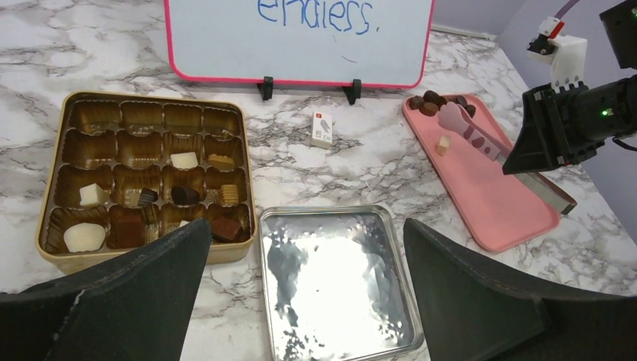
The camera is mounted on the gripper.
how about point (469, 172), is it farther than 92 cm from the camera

No

